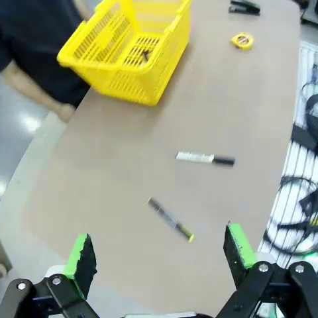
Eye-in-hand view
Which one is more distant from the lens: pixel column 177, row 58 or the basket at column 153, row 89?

pixel column 177, row 58

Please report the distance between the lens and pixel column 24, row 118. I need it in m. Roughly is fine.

2.00 meters

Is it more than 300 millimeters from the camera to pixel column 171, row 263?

yes

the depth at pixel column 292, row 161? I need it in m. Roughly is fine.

0.66 meters

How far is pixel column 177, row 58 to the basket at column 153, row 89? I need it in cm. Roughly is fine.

17 centimeters

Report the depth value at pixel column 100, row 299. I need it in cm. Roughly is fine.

126 centimeters

